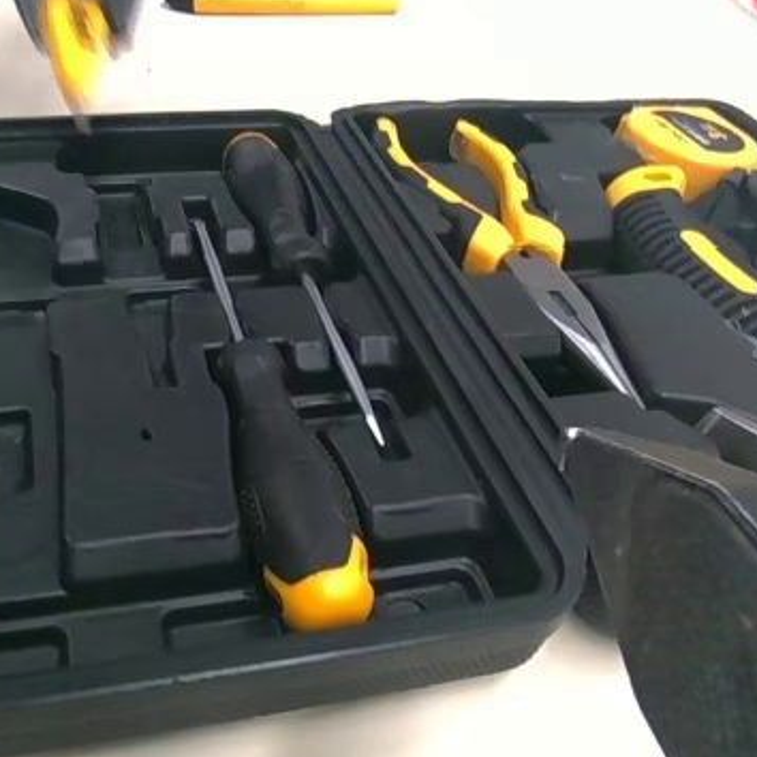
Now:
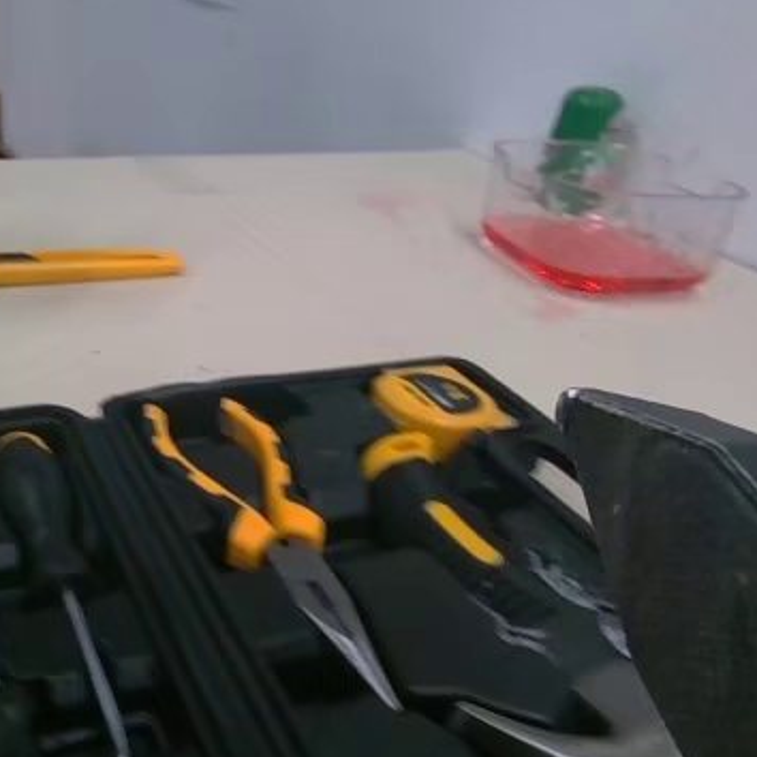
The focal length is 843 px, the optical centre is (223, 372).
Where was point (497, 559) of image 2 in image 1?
[756, 289]
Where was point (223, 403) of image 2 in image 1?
[457, 123]
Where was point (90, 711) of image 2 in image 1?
[334, 376]
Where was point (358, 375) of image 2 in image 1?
[602, 109]
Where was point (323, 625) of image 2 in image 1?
[566, 329]
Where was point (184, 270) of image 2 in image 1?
[398, 7]
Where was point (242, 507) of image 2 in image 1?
[483, 217]
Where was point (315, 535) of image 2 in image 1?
[556, 250]
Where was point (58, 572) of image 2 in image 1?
[296, 256]
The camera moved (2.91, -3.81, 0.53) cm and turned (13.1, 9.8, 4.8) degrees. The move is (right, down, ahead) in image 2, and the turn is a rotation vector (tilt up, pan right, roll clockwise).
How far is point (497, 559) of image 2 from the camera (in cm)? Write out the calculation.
Match in image 1: (756, 289)
Lens distortion: too large to triangulate
Depth ≈ 28.1 cm
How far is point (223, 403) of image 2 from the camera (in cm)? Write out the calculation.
Match in image 1: (457, 123)
Lens distortion: small
Without the rotation = (457, 123) rotated by (-13.1, -9.8, -4.8) degrees = (289, 316)
Disparity in y = 316 - 403 = -87 px
Pixels from centre = 316 - 372 = -56 px
Depth = (focal length × move down - pixels from centre × move ahead) / disparity = (843 × (-3.81) - (-56) × 0.53) / (-87) = (-3211.83 - (-29.68)) / (-87) = -3182.15 / (-87) = 36.6 cm
